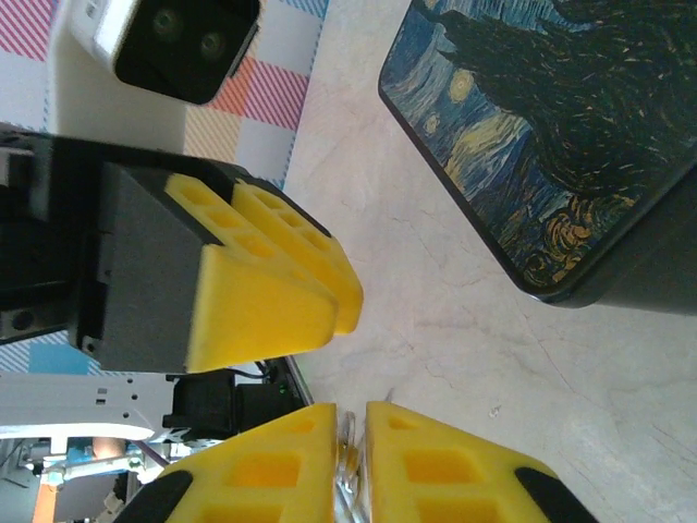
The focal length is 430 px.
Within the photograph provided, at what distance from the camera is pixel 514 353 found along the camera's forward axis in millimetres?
242

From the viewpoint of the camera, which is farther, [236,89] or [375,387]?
[236,89]

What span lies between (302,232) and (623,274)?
9.8cm

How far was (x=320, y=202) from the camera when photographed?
1.750 ft

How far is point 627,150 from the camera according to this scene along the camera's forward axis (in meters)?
0.11

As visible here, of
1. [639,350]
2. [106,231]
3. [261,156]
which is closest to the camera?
[106,231]

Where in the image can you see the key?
[352, 452]

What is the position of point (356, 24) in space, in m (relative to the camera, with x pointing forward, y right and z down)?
(0.502, 0.016, -0.282)

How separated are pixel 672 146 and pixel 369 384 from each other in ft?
1.02

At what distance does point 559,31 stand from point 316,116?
48.2cm

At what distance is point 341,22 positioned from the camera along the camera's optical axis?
1.796 feet

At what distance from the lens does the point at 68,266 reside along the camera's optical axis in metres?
0.13

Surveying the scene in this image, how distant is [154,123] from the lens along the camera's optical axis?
0.483 feet

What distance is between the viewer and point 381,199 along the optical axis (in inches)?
15.64

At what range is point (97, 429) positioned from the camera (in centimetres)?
41.0

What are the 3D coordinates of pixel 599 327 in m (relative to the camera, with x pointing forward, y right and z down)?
(0.200, 0.120, 0.030)

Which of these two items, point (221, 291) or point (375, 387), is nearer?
point (221, 291)

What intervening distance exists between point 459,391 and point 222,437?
29.8 cm
